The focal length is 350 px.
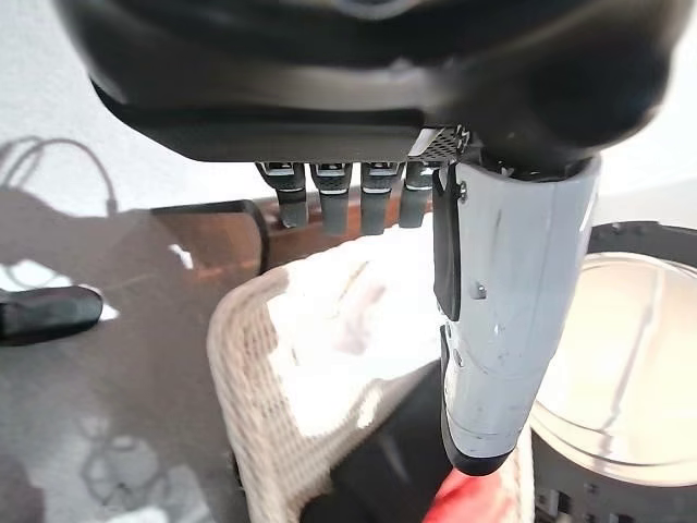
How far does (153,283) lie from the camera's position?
0.503 metres

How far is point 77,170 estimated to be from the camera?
459 millimetres

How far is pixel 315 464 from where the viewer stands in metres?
0.276

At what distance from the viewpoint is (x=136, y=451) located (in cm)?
48.2

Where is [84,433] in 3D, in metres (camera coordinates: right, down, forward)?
(-0.345, 0.224, 0.451)

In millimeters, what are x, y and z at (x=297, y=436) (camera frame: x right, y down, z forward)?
(-43, 133, 263)

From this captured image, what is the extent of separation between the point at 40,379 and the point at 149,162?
30.6cm

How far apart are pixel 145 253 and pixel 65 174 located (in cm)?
13.2

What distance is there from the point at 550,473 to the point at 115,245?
0.653m

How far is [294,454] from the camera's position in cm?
26.0

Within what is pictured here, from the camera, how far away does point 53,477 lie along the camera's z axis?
17.08 inches

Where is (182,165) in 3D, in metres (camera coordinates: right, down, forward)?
(-0.263, -0.138, 0.539)

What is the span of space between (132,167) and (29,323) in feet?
0.750

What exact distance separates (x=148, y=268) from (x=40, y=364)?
161mm

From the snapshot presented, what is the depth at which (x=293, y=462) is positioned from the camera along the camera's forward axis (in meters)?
0.259

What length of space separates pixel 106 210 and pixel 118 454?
1.062 feet

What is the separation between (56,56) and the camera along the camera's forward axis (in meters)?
0.455

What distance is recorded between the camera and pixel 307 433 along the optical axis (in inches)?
10.69
